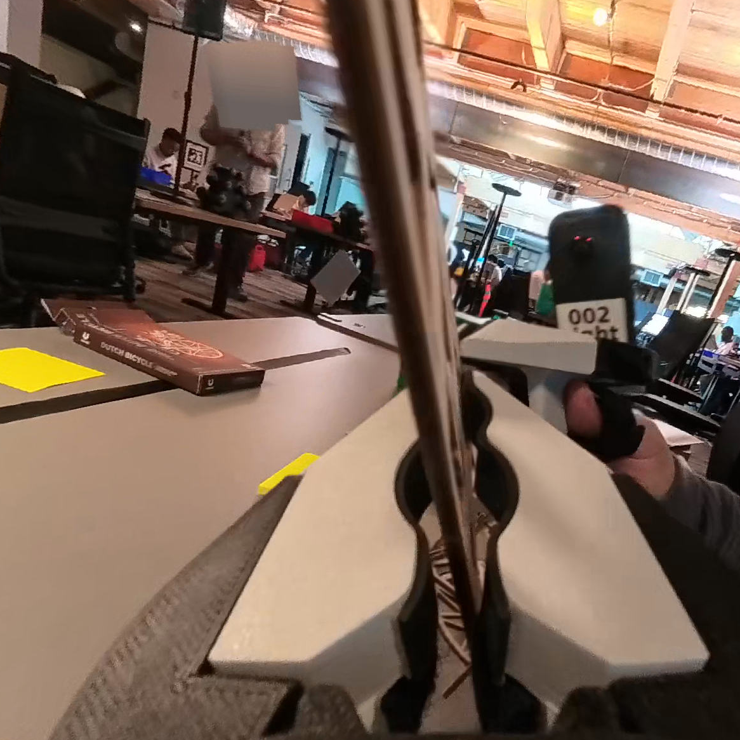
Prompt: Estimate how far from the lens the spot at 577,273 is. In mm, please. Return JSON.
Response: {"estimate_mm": 280}

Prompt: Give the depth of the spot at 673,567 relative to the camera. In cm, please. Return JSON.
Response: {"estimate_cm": 6.7}

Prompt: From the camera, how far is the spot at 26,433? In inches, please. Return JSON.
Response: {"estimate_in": 15.2}

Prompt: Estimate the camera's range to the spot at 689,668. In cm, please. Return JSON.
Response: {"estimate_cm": 5.3}

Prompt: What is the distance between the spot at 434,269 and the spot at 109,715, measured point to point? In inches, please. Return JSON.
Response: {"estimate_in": 2.6}

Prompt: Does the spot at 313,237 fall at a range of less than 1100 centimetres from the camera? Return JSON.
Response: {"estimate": true}

